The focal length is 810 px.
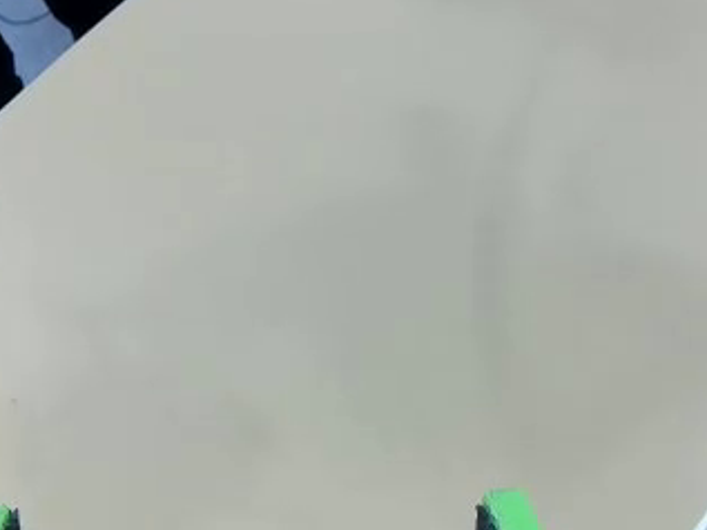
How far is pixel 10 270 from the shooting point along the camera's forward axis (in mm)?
557

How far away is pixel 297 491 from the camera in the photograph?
49.8cm

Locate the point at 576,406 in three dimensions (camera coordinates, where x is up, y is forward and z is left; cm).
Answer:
(-9.1, 51.6, -14.9)

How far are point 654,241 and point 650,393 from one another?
0.365ft

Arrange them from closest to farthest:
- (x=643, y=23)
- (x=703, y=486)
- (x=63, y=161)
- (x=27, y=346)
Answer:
(x=703, y=486)
(x=27, y=346)
(x=63, y=161)
(x=643, y=23)

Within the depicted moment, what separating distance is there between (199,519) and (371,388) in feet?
0.458

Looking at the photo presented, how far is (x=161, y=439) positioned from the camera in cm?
51.0

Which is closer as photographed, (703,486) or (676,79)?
(703,486)

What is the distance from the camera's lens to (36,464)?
0.503 meters

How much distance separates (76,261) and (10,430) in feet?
0.431

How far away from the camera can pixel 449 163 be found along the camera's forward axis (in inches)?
23.00

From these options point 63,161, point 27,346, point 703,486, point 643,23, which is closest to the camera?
point 703,486

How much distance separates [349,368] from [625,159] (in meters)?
0.261

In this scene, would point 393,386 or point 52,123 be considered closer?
point 393,386

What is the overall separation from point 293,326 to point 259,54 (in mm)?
226

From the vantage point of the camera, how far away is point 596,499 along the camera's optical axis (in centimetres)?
49.2

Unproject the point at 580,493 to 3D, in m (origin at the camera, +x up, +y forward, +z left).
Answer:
(-0.144, 0.495, -0.149)

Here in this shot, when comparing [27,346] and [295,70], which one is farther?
[295,70]

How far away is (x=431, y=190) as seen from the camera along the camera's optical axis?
1.887ft

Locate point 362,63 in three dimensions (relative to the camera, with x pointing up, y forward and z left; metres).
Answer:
(0.157, 0.618, -0.009)

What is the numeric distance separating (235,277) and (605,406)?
0.872 feet

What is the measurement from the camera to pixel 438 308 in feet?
1.780

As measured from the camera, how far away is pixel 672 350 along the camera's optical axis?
20.83 inches
